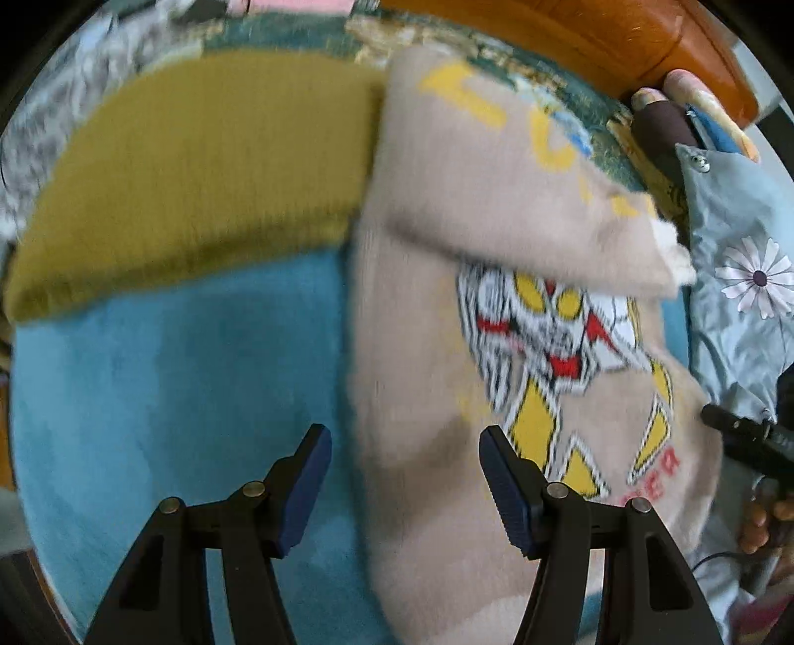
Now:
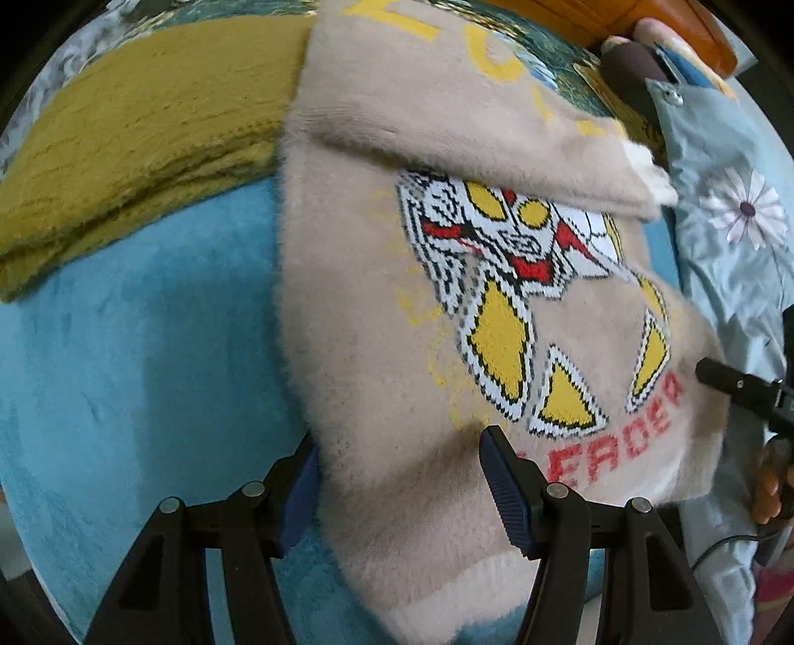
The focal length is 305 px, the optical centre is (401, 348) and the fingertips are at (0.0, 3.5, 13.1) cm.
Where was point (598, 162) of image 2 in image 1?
[629, 248]
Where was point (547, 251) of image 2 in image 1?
[577, 345]
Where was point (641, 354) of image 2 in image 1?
[645, 436]
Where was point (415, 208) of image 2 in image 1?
[471, 304]
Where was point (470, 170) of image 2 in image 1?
[523, 268]
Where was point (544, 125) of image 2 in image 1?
[586, 212]
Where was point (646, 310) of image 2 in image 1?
[655, 397]
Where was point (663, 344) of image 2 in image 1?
[665, 425]
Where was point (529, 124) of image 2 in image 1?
[574, 215]
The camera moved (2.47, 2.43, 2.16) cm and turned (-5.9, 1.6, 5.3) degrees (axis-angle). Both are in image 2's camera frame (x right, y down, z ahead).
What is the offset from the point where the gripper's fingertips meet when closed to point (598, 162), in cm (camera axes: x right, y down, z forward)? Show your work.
In image 1: (629, 248)
Lens distortion: too large to triangulate
Estimated depth ≈ 16.8 cm
Right of the camera ≈ 15.4 cm
Down from the camera ≈ -14.5 cm
Offset = (right, down, depth) - fingertips = (15.4, -14.5, 16.8) - (0.0, 3.5, 13.1) = (15.4, -18.0, 3.7) cm
Between the fingers? no
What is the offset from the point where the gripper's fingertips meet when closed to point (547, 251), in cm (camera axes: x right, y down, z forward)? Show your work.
In image 1: (577, 345)
Lens distortion: too large to triangulate
Estimated depth ≈ 15.2 cm
Right of the camera ≈ 8.2 cm
Down from the camera ≈ -5.5 cm
Offset = (right, down, depth) - fingertips = (8.2, -5.5, 15.2) - (0.0, 3.5, 13.1) = (8.2, -9.0, 2.1) cm
Between the fingers? no
